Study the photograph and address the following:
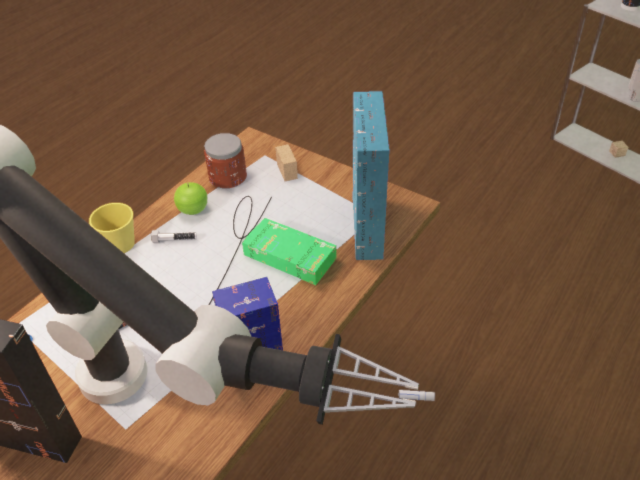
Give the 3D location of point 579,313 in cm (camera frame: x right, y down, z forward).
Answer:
(89.2, 25.3, 235.5)

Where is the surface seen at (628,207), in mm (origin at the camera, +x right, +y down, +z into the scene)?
(1229, -129, 2730)

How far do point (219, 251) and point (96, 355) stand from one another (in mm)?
390

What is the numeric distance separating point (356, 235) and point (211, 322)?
517 mm

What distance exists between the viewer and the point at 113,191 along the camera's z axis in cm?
288.3

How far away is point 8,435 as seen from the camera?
1.089 metres

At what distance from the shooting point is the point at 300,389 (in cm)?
86.4

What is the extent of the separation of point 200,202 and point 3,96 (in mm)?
2439

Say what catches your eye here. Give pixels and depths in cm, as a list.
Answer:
- bolt (171, 236): 144.9 cm
- cup (113, 221): 145.7 cm

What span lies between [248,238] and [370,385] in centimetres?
94.5

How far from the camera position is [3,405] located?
101.2 cm

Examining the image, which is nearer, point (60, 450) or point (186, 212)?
point (60, 450)

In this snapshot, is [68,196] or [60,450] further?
[68,196]

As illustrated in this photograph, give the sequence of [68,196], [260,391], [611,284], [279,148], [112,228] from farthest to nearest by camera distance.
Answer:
[68,196]
[611,284]
[279,148]
[112,228]
[260,391]

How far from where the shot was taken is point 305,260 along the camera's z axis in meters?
1.359

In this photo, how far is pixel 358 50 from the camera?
366.2cm

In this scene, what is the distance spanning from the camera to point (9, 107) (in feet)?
11.020

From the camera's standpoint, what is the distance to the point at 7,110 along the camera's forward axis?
3341 mm
